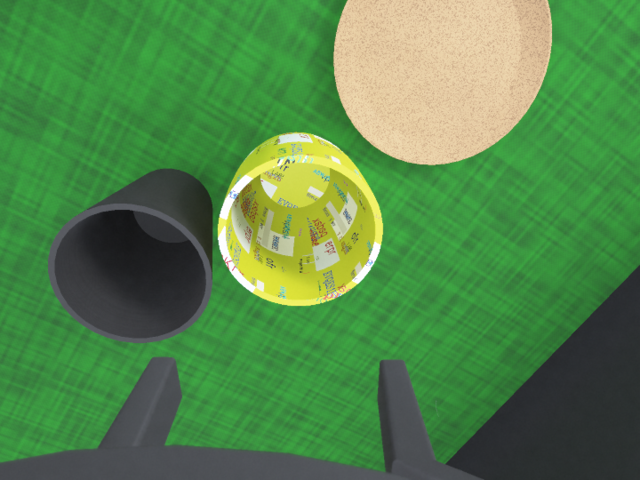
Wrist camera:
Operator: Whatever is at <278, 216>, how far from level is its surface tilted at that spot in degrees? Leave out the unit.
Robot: 73
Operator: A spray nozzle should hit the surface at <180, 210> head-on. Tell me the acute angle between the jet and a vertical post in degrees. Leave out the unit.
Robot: 83
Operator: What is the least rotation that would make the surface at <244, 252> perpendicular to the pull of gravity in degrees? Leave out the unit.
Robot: 89
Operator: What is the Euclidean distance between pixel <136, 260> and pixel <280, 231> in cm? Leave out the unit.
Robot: 9.0
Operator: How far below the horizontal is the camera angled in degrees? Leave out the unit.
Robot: 65
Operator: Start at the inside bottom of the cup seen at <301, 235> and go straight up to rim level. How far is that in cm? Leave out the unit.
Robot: 9.7
